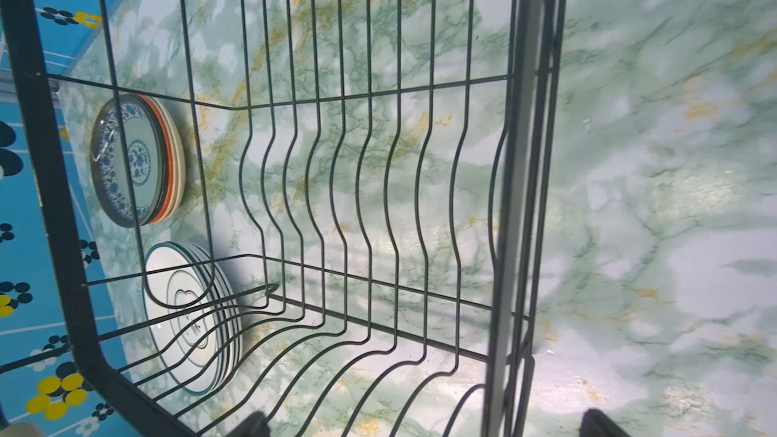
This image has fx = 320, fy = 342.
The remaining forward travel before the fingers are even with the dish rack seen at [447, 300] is 139 mm.
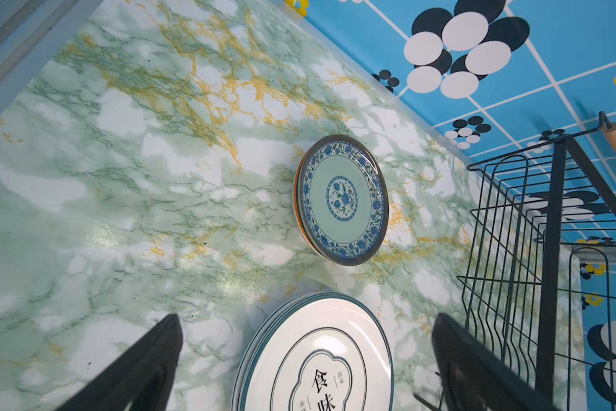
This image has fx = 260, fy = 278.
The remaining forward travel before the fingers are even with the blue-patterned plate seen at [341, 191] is 231 mm.
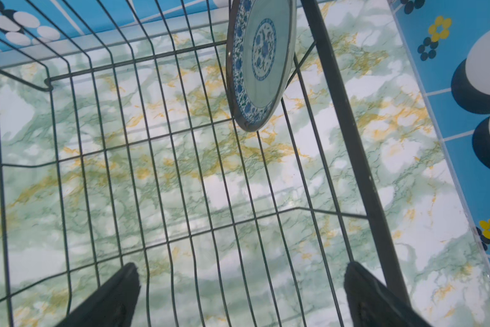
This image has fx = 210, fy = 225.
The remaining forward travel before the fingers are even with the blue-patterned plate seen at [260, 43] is 182 mm.
